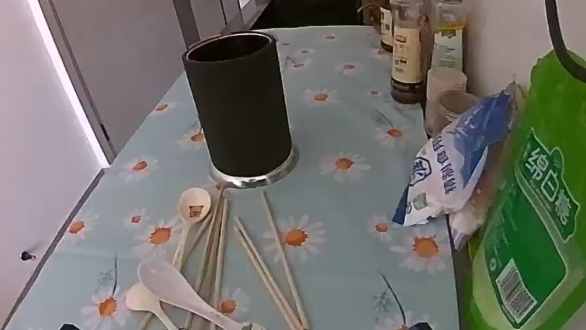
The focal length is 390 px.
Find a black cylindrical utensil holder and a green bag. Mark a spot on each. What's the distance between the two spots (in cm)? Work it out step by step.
Black cylindrical utensil holder: at (234, 73), depth ≈ 38.0 cm
Green bag: at (565, 208), depth ≈ 17.5 cm
Gap across the image ≈ 24.9 cm
Depth gap = 38.0 - 17.5 = 20.5 cm
Total distance = √(gap across the image² + depth gap²) = √(24.9² + 20.5²) = 32.3 cm
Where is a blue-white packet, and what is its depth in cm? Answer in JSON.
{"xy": [449, 165], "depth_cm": 36.1}
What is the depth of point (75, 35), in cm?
154.8
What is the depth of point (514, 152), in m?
0.243
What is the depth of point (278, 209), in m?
0.439
